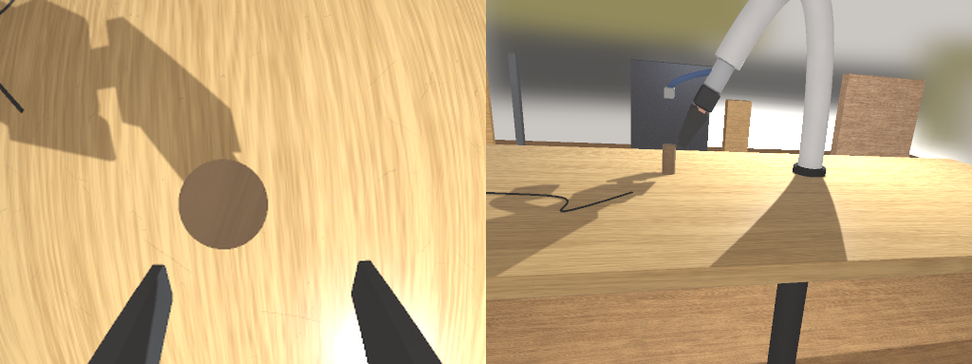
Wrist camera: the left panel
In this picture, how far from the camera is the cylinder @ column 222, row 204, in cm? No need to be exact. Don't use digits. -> eleven centimetres
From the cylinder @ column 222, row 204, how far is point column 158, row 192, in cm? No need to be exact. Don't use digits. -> eight centimetres
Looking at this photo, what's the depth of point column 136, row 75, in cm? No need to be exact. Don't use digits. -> eighteen centimetres
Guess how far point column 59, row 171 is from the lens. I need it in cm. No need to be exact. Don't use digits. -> eighteen centimetres
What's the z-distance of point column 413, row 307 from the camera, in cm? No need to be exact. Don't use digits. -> seventeen centimetres
